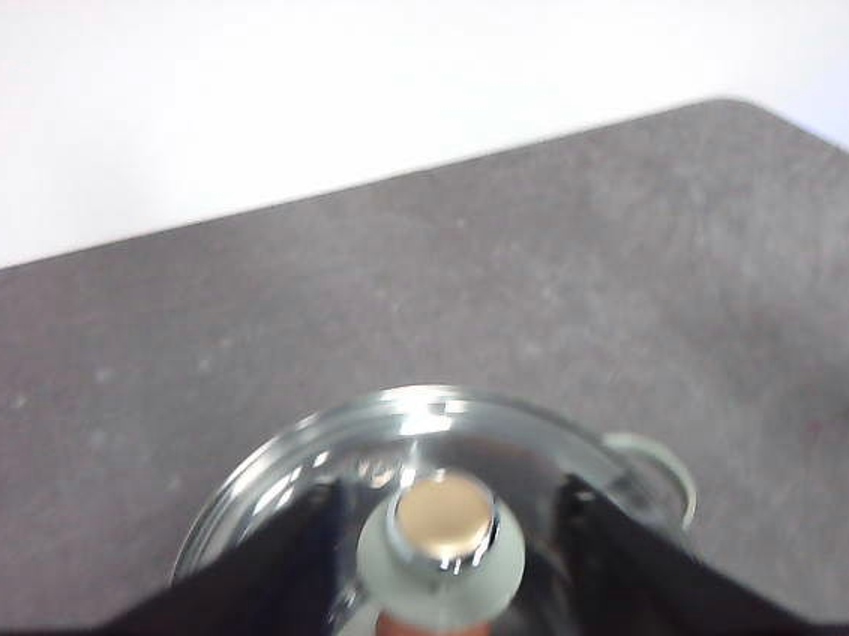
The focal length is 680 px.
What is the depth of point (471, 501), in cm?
27.8
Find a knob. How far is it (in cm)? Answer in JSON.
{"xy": [440, 531], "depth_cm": 26.8}
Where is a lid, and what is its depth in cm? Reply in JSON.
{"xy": [411, 422], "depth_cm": 39.5}
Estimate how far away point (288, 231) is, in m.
0.727
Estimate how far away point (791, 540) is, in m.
0.486
